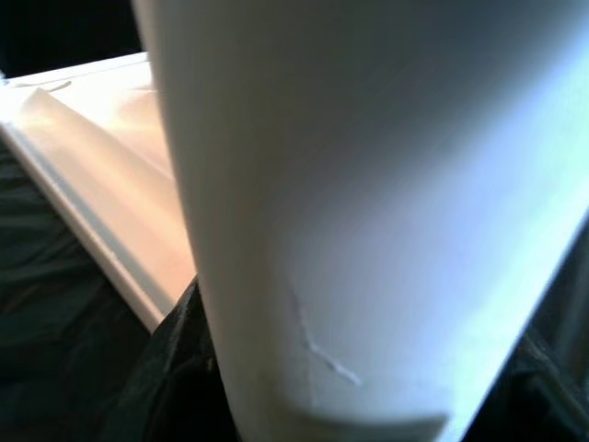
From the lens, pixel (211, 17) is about 0.040 metres away.
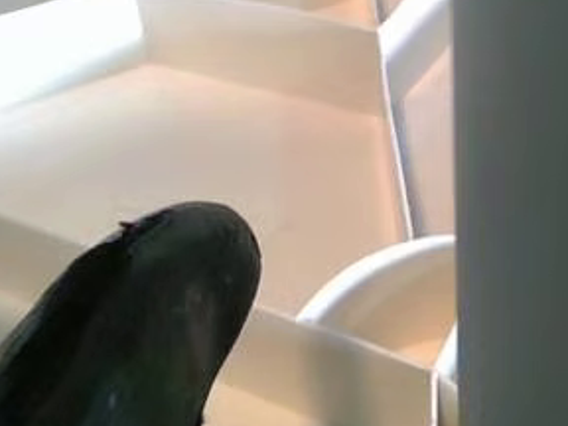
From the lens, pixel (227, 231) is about 0.100 metres away.
